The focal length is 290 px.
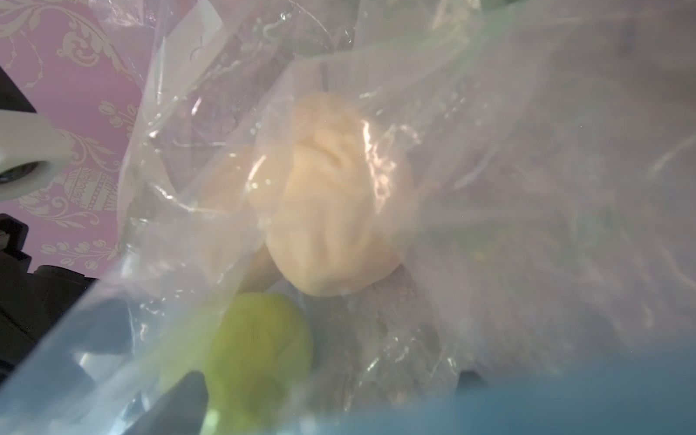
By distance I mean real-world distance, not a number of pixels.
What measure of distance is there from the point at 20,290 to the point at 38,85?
20.25 inches

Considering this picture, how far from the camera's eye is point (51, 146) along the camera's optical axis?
0.385 feet

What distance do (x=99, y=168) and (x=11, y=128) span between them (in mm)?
557

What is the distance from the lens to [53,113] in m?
0.466

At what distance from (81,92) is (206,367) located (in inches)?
22.93

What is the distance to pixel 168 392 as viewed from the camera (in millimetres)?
155

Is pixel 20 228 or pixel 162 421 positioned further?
pixel 20 228

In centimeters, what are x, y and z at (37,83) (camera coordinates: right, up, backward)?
(-50.4, 20.3, -44.2)

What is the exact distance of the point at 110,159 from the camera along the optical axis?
0.534 m

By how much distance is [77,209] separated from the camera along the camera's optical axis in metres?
0.539

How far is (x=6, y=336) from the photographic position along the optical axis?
122 millimetres

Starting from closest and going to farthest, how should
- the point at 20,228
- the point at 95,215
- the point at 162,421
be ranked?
1. the point at 162,421
2. the point at 20,228
3. the point at 95,215

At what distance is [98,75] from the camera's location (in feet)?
1.563

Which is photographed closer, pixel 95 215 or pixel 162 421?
pixel 162 421

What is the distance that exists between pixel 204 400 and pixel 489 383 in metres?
0.129

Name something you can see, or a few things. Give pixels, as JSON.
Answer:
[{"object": "pale pear", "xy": [338, 192]}]

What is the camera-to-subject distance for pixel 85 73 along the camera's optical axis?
46.7cm

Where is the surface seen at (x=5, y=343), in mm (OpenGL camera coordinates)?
(-156, -53, -121)
